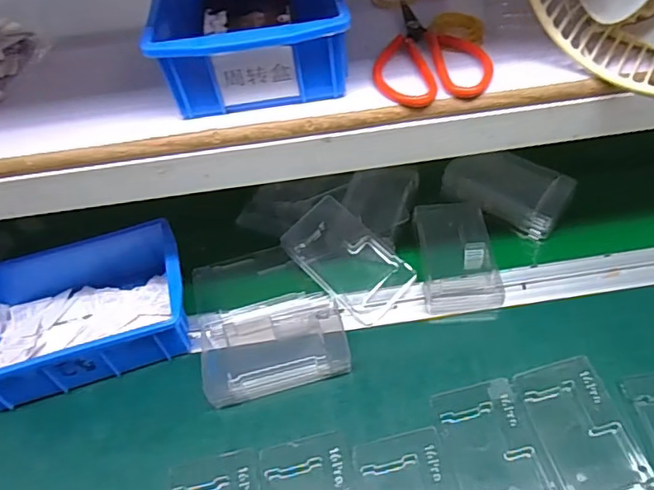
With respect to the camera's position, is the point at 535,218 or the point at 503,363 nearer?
the point at 503,363

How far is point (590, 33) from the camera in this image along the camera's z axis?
0.385 metres

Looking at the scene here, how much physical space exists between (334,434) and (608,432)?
22.9cm

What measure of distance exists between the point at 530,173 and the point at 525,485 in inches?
12.81

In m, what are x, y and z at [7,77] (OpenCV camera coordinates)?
(-0.257, -0.137, 0.444)

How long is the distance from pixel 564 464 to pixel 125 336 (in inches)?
15.24

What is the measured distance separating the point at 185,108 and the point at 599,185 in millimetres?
821

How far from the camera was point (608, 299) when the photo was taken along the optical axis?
1.844ft

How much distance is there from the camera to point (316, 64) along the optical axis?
0.363m

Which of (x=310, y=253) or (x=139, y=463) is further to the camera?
(x=310, y=253)

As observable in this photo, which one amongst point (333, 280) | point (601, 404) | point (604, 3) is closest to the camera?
point (604, 3)

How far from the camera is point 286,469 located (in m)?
0.453

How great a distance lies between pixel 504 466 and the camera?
17.37 inches

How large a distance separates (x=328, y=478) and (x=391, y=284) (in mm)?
187

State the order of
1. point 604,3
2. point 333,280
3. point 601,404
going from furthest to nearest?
point 333,280 > point 601,404 > point 604,3

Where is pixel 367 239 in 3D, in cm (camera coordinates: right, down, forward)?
(4.4, -0.7, 55.9)

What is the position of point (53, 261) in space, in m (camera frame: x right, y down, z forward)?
(-0.290, 0.016, 0.593)

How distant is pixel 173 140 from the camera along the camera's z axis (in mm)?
382

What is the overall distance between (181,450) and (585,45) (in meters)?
0.457

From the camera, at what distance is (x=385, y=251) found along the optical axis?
21.57 inches

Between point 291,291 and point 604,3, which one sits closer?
point 604,3

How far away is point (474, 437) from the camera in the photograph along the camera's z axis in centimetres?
45.3

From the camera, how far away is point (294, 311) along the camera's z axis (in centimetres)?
53.6
